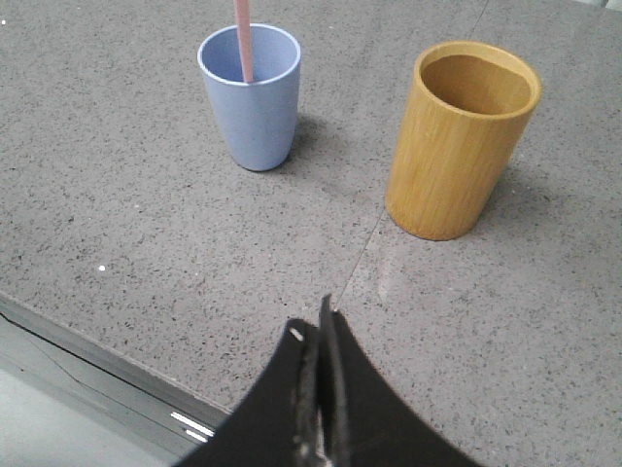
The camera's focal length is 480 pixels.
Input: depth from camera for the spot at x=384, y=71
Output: 53.1 cm.
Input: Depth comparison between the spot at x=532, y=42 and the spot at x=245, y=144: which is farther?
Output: The spot at x=532, y=42.
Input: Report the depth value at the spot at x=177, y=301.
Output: 35.8 cm.
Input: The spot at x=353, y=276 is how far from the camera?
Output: 37.2 cm.
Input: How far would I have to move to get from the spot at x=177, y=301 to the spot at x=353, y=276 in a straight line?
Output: 13.4 cm.
